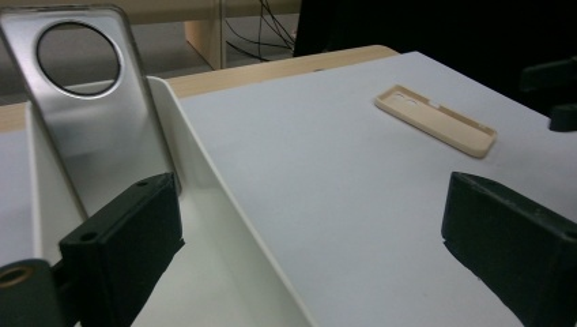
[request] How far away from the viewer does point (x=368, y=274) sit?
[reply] The camera is 24.1cm from point (x=368, y=274).
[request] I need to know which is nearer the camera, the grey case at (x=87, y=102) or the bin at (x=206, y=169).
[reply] Going with the bin.
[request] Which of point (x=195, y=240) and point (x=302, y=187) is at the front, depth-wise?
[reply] Point (x=195, y=240) is nearer.
